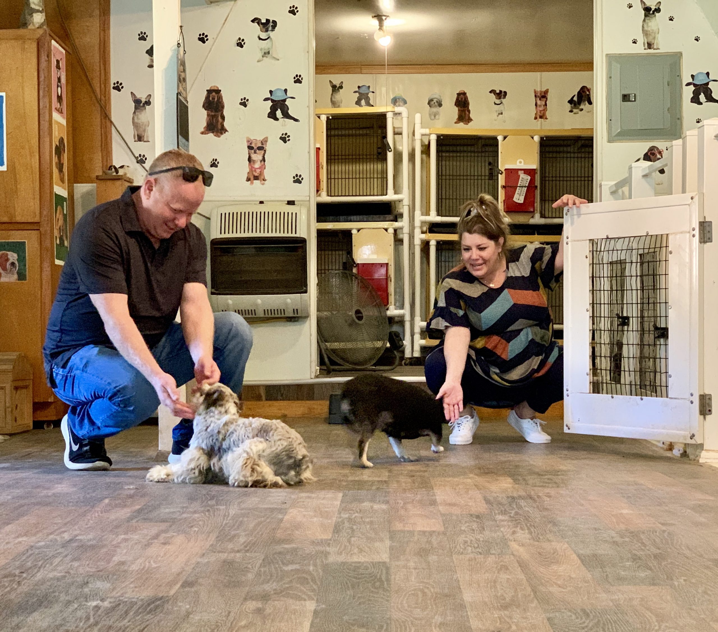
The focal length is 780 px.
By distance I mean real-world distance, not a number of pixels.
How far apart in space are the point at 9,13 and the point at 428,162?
3.21 m

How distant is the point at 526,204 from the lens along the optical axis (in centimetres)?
576

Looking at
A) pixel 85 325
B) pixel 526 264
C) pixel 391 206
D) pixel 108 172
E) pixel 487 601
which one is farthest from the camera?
pixel 391 206

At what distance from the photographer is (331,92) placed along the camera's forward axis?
6922 mm

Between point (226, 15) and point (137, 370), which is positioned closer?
point (137, 370)

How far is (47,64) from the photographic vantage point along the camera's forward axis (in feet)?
12.8

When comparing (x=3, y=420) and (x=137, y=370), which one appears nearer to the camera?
(x=137, y=370)

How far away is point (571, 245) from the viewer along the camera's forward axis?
3.17 m

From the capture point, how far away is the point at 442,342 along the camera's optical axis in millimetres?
3451

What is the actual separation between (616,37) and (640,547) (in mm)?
3477

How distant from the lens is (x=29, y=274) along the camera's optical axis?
3.88m

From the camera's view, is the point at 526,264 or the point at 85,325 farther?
the point at 526,264

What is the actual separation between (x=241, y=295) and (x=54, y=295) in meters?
0.94

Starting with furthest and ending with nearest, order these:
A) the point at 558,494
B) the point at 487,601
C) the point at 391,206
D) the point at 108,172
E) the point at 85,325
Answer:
the point at 391,206
the point at 108,172
the point at 85,325
the point at 558,494
the point at 487,601

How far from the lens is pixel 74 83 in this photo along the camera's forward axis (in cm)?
441

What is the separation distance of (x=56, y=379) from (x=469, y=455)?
1488 millimetres

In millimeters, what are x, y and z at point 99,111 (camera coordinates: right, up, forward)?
(-1465, 1155, 4414)

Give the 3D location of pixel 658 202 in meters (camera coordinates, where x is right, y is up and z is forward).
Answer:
(1.12, 0.43, 2.93)

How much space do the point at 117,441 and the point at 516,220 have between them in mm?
3478

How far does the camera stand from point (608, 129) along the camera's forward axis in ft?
14.1

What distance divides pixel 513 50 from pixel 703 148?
3984 millimetres

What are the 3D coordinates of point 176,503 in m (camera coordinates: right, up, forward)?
(-0.49, -0.50, 2.09)

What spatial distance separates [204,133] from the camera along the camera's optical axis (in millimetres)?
4469
